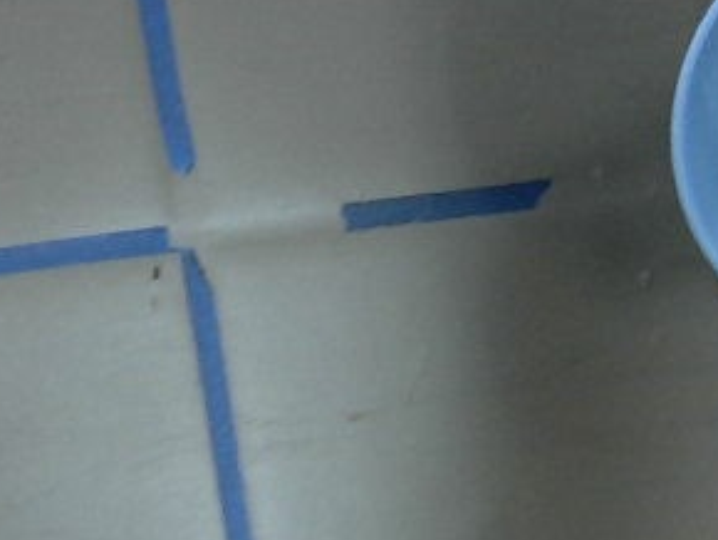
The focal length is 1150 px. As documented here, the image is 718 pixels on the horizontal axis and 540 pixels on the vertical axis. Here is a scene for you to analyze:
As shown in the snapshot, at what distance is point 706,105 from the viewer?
1.227ft

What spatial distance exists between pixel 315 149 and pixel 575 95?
93mm

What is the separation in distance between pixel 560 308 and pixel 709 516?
95 millimetres

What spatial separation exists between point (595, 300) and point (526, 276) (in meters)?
0.026

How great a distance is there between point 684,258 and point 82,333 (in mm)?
219

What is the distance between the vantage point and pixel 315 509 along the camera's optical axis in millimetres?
425

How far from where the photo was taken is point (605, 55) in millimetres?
397

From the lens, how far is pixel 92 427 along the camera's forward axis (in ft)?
1.406

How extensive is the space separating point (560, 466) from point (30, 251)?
0.209 m

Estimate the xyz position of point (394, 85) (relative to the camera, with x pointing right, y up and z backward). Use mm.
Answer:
(13, 64, -404)

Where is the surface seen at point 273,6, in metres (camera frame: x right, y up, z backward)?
(-0.029, 0.091, -0.404)

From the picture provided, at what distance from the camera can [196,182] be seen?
0.414 m

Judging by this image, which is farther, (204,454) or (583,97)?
(204,454)

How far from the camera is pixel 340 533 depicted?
425mm

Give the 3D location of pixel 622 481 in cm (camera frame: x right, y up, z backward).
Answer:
(9.7, -7.8, -41.3)

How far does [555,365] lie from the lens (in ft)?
1.346

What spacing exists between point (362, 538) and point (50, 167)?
177mm

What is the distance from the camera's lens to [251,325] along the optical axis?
419mm

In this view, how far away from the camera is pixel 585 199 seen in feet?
1.322
